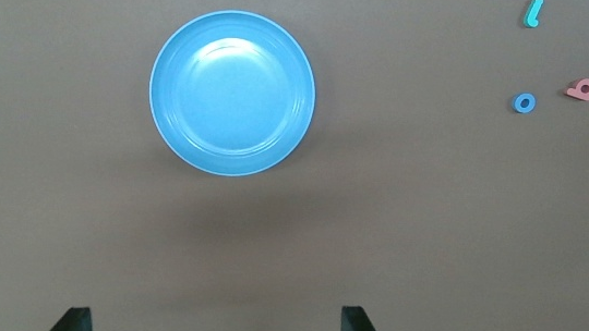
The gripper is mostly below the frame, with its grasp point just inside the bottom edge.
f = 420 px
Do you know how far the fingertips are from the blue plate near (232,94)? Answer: 38.2 centimetres.
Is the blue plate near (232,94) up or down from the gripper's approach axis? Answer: Up.
